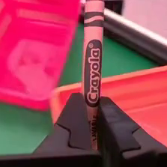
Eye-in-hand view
If I'm looking through this camera, how far away is pixel (130, 38)?
0.310m.
I need to know which of pixel (158, 59) and the red-brown crayon at (93, 59) is farther from the camera.
Pixel (158, 59).
What is the Euclidean distance between the red-brown crayon at (93, 59) and pixel (87, 140)?
0.041m.
